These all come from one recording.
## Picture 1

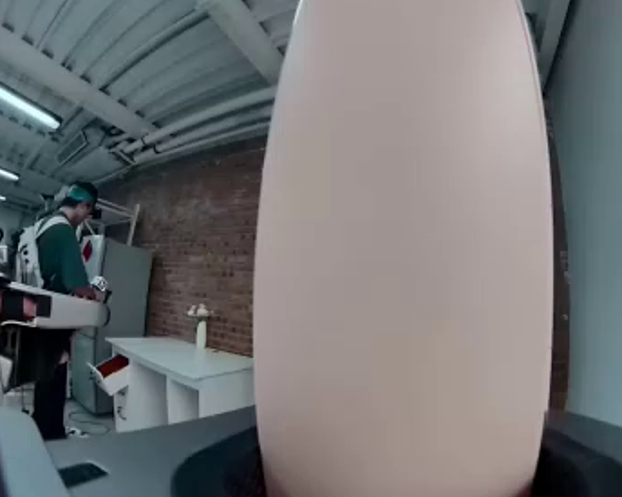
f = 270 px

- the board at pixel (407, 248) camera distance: 0.06m.
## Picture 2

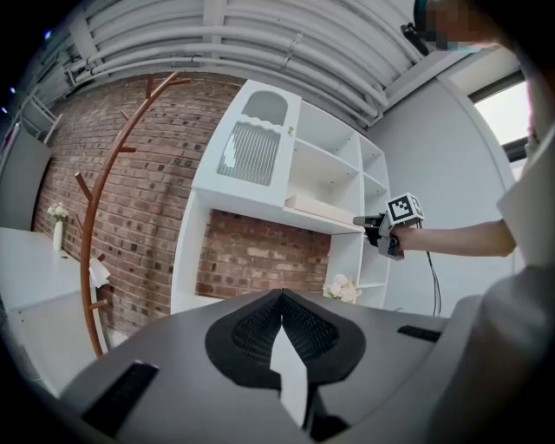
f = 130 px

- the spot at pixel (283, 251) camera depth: 0.74m.
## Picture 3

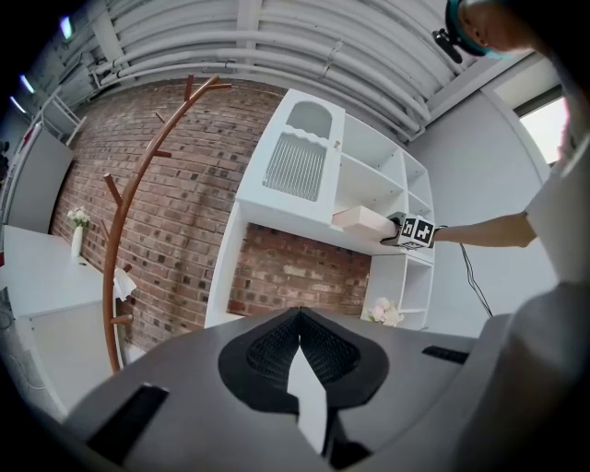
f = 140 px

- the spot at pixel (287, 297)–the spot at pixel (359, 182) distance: 0.68m.
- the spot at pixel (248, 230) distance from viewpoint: 0.67m.
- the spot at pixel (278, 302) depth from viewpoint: 0.66m.
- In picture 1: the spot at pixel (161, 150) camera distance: 2.81m.
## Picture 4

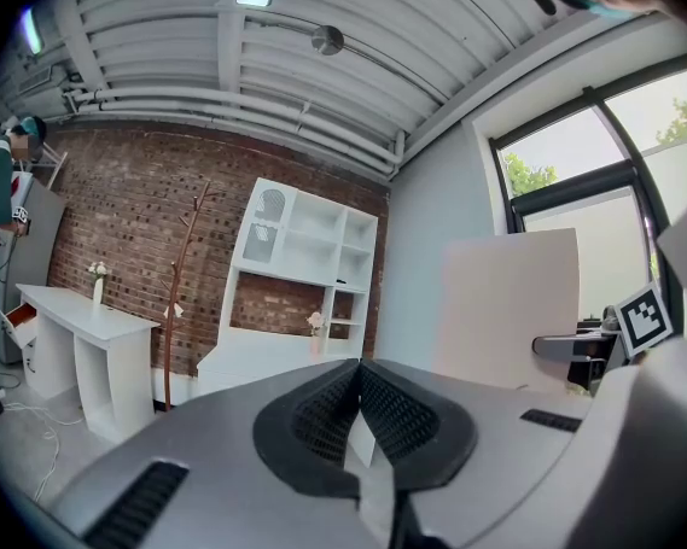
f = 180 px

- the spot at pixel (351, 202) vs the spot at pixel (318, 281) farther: The spot at pixel (351, 202).
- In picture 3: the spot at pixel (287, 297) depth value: 0.68m.
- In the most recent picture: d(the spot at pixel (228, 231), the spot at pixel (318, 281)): 0.86m.
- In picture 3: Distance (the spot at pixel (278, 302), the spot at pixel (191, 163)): 0.92m.
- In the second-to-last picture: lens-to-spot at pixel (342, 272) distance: 0.77m.
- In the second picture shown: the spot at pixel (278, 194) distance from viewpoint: 0.42m.
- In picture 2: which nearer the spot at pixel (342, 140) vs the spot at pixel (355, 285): The spot at pixel (355, 285).
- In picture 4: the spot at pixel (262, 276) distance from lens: 1.41m.
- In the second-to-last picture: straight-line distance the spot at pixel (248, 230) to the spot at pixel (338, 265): 0.53m.
